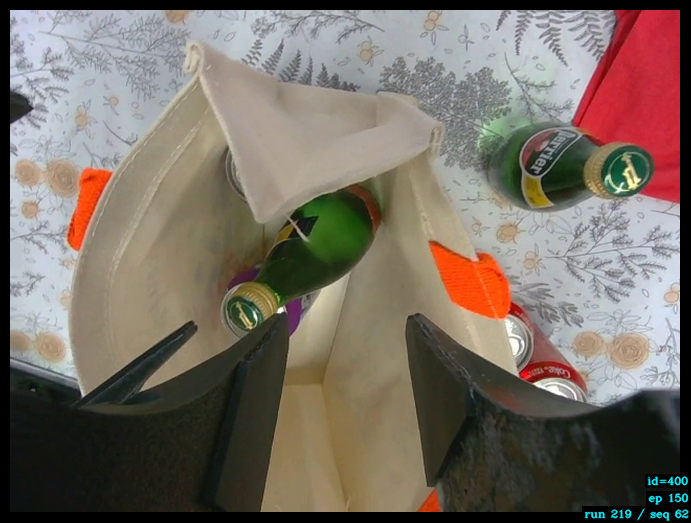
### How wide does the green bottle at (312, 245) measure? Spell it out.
Fifty millimetres.

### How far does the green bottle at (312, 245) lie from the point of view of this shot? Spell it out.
Two hundred ninety-three millimetres.

